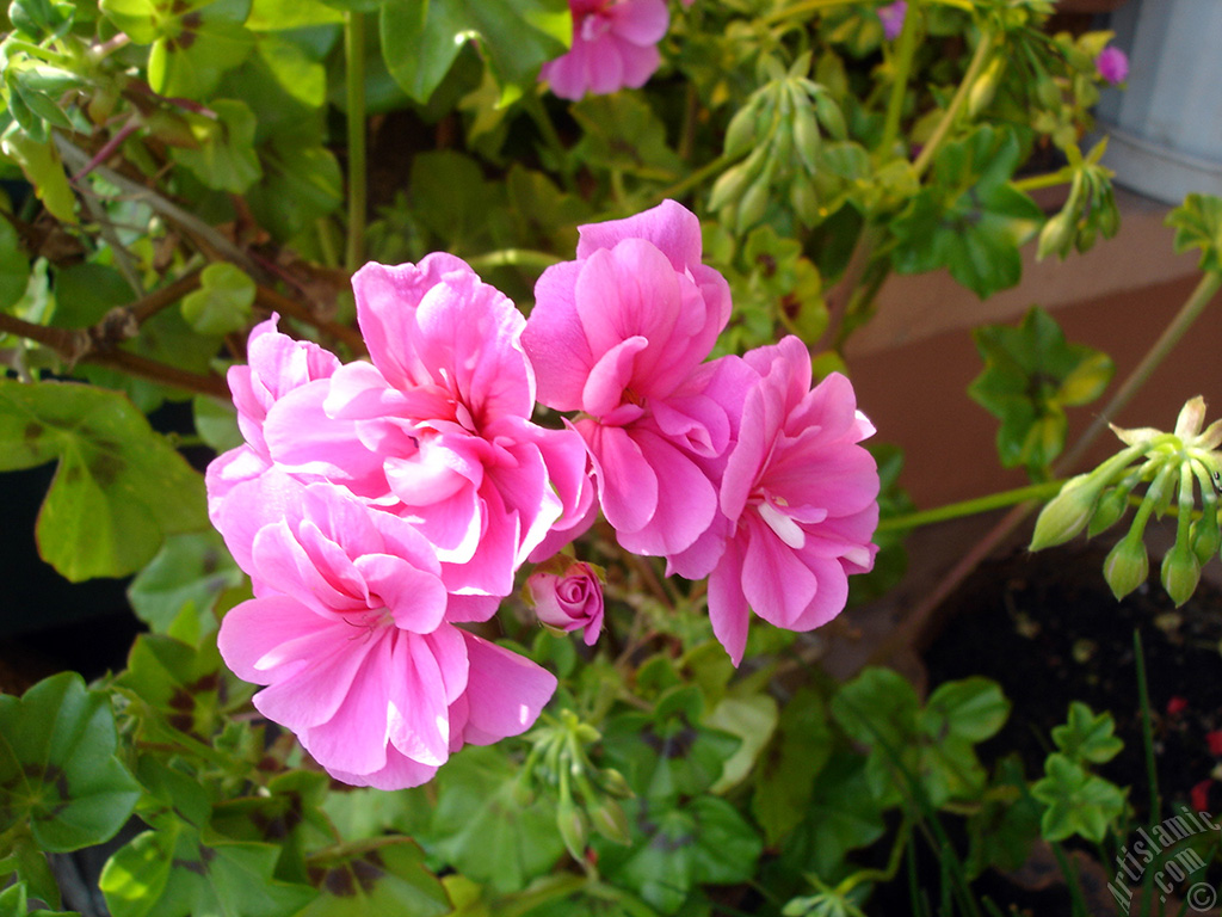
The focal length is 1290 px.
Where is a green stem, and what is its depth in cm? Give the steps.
Pixel: (356, 139)
Edges: (353, 11), (356, 268)
Span in the image = √((356 - 353)² + (268 - 11)²) = 257 px
True span ≈ 5.1 cm
Depth = focal length · true span / span in the image = 1290 · 5.1 / 257 = 25.6 cm
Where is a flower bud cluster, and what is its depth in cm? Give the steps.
Pixel: (777, 147)
Edges: (741, 233), (809, 54)
Span in the image = √((809 - 741)² + (233 - 54)²) = 191 px
True span ≈ 3.5 cm
Depth = focal length · true span / span in the image = 1290 · 3.5 / 191 = 23.6 cm
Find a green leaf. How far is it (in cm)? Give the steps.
Pixel: (969, 215)
Edges: (951, 274), (1001, 130)
Span in the image = √((1001 - 951)² + (274 - 130)²) = 152 px
True span ≈ 3.3 cm
Depth = focal length · true span / span in the image = 1290 · 3.3 / 152 = 28.0 cm
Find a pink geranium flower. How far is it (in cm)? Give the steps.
Pixel: (642, 371)
Edges: (617, 220), (668, 553)
Span in the image = √((668 - 617)² + (553 - 220)²) = 337 px
True span ≈ 4.1 cm
Depth = focal length · true span / span in the image = 1290 · 4.1 / 337 = 15.7 cm
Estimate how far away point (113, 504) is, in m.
0.233
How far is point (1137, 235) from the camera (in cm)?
37.9
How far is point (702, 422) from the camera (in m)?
0.159
